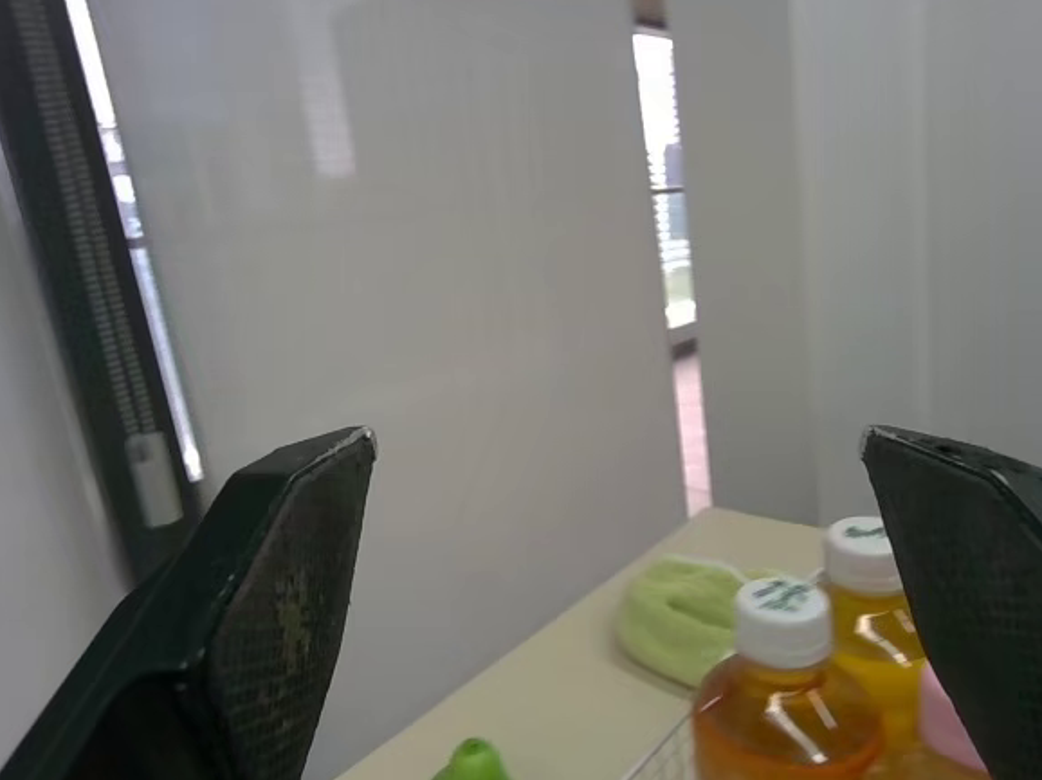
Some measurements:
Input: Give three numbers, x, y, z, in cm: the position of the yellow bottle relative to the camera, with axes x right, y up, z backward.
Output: 6.7, -10.4, -20.9
